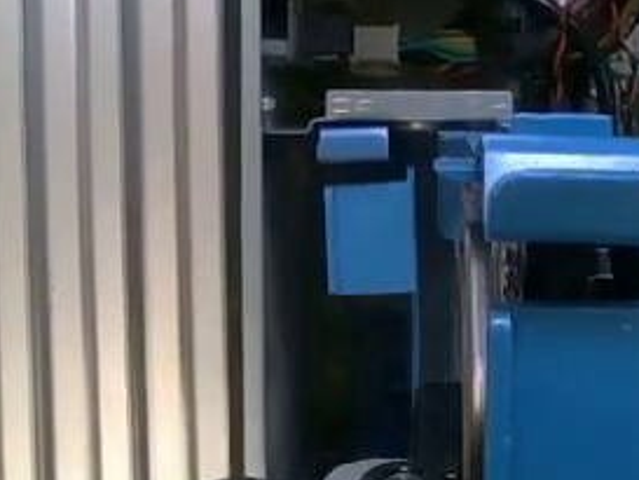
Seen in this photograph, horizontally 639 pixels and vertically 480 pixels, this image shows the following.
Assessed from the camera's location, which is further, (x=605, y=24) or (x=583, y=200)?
(x=605, y=24)

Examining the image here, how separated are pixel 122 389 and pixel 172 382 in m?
0.019

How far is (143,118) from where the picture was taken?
37.1cm

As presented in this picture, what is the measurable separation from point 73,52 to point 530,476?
1.036ft

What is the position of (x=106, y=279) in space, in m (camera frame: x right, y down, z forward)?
(-0.082, 0.015, 0.379)

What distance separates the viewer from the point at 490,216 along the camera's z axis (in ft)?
0.293

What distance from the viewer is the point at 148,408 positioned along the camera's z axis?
38.4 cm

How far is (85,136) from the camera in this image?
37.3 cm

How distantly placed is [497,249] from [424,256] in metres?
0.133

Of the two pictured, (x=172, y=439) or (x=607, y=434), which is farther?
(x=172, y=439)

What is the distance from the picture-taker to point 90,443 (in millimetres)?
388

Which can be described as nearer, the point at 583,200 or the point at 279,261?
the point at 583,200

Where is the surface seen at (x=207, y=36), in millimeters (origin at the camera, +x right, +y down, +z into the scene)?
(-44, -80, 365)

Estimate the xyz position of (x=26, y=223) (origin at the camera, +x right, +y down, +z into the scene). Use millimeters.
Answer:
(-112, -7, 378)

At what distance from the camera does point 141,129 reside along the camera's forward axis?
0.371 meters

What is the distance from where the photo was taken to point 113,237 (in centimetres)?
37.7

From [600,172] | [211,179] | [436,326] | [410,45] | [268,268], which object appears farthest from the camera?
[211,179]

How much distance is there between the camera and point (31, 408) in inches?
15.24

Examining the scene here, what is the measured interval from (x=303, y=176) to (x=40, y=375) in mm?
203

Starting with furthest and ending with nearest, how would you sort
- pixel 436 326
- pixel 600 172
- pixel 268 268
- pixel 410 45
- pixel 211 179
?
pixel 211 179 > pixel 410 45 > pixel 436 326 > pixel 268 268 > pixel 600 172

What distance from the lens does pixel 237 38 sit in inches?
8.08

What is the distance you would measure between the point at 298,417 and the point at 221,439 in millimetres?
111

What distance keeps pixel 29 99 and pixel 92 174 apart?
0.124 feet
